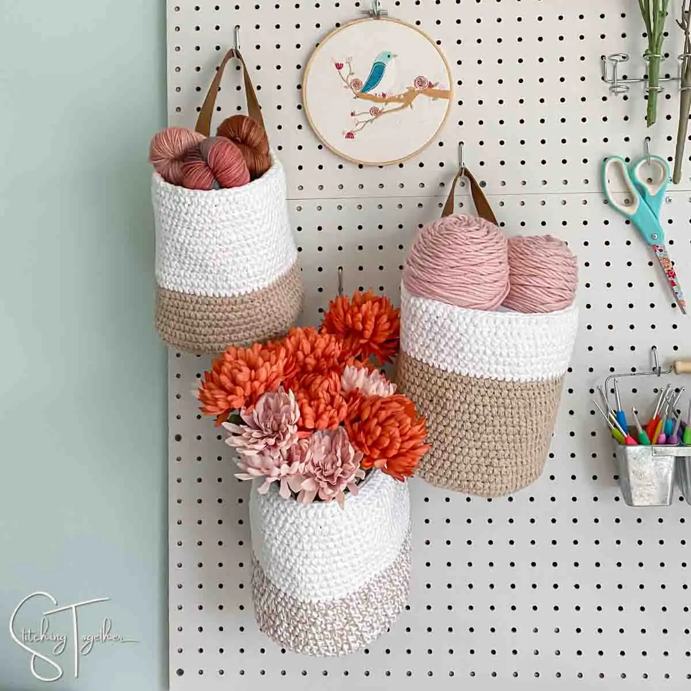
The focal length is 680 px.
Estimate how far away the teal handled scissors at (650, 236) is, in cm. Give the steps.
Opposite edges: (662, 159), (681, 312)
True size parallel to the image plane ~ 19.2 cm
Apparent size = sqrt((681 - 662)**2 + (312 - 159)**2) = 154 px
Distance = focal length * true size / apparent size = 680 * 19.2 / 154 = 84.8 cm
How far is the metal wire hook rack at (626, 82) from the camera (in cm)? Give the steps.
Opposite edges: (601, 73), (680, 76)
True size parallel to the image plane ~ 9.9 cm
Apparent size = sqrt((680 - 601)**2 + (76 - 73)**2) = 79 px
Distance = focal length * true size / apparent size = 680 * 9.9 / 79 = 85.2 cm
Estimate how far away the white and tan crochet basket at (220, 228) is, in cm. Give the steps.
Opposite edges: (229, 49), (239, 346)
True size parallel to the image plane ~ 33.0 cm
Apparent size = sqrt((239 - 229)**2 + (346 - 49)**2) = 297 px
Distance = focal length * true size / apparent size = 680 * 33.0 / 297 = 75.6 cm
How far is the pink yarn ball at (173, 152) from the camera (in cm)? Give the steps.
Opposite edges: (195, 131), (167, 182)
True size parallel to the image plane ~ 6.2 cm
Apparent size = sqrt((195 - 167)**2 + (182 - 131)**2) = 58 px
Distance = focal length * true size / apparent size = 680 * 6.2 / 58 = 72.7 cm
